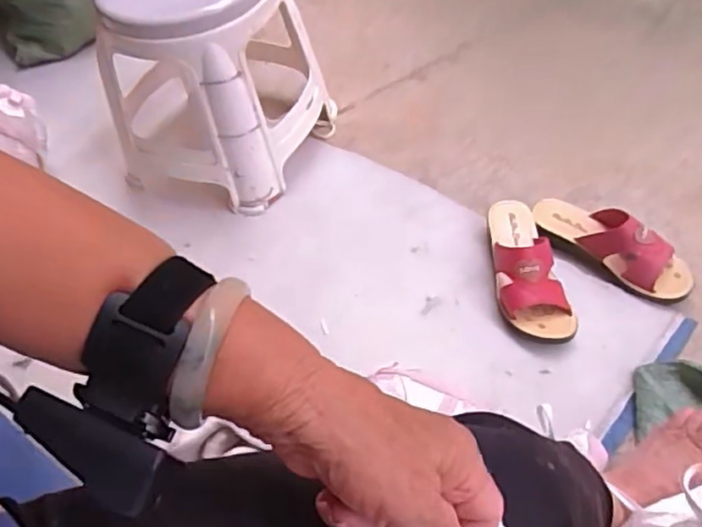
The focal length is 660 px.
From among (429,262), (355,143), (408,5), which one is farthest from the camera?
(408,5)

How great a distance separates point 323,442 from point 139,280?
0.325ft

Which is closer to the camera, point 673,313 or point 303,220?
point 673,313

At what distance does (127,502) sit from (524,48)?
1.133m

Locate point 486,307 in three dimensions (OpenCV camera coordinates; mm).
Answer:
(181, 59, 876)

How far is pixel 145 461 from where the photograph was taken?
0.877 feet

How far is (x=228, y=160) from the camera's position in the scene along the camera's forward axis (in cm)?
97.6

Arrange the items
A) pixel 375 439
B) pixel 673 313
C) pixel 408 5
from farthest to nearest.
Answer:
pixel 408 5 > pixel 673 313 > pixel 375 439

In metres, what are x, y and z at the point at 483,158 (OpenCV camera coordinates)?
(0.213, -0.169, 1.054)

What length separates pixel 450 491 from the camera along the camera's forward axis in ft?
0.950

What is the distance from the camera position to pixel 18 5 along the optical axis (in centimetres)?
130.8

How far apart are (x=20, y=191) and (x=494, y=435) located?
0.272m

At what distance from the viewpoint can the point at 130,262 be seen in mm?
272

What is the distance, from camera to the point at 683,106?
1040 millimetres

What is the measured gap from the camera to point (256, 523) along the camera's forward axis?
0.349 metres

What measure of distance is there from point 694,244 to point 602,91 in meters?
0.314

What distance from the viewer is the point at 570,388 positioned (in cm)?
79.7

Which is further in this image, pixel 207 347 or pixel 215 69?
pixel 215 69

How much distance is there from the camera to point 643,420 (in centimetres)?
75.1

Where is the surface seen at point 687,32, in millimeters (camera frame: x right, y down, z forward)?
(639, -439, 1241)

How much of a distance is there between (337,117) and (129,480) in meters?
0.959

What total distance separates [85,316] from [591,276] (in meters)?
0.763

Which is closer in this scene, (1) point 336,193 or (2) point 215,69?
(2) point 215,69
